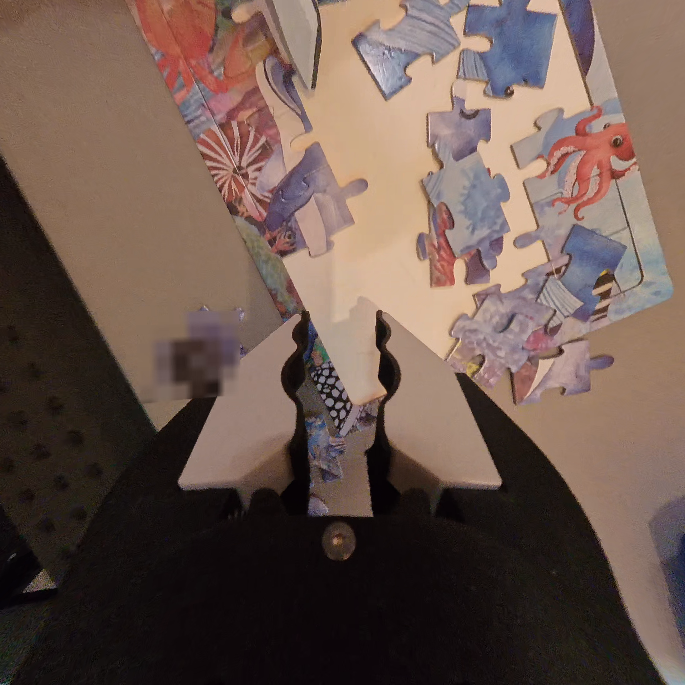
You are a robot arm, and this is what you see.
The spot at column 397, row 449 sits 3 in from the camera.
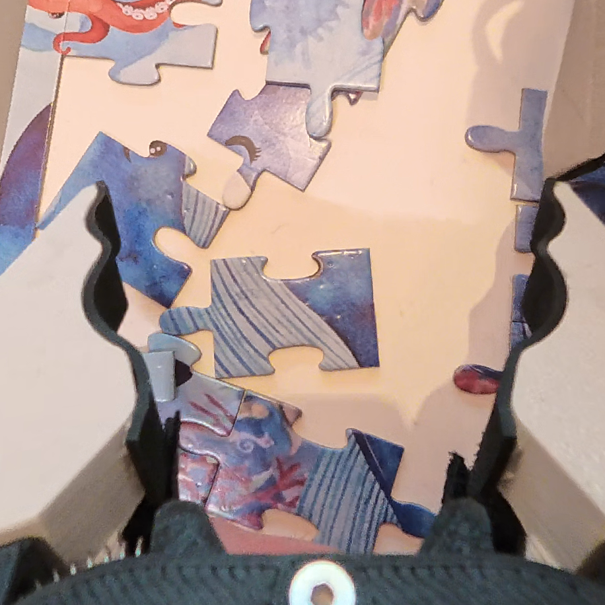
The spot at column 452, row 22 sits 6 in from the camera.
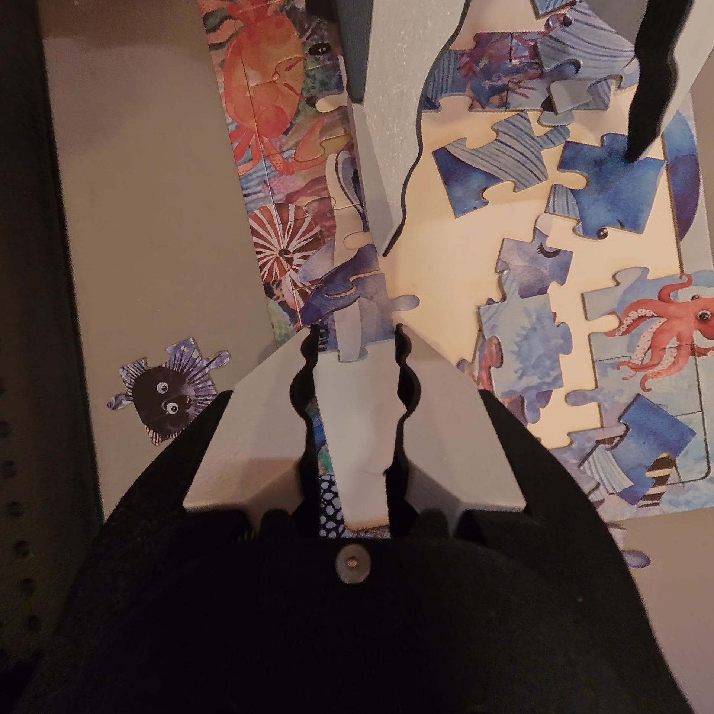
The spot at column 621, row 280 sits 6 in from the camera.
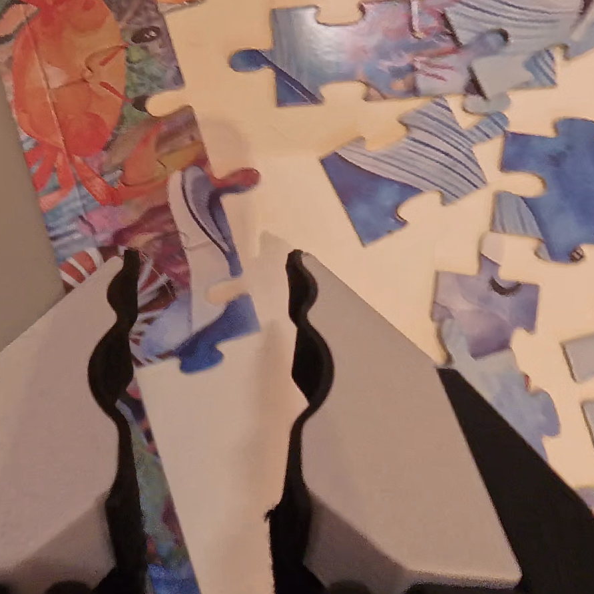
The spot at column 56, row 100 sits 7 in from the camera.
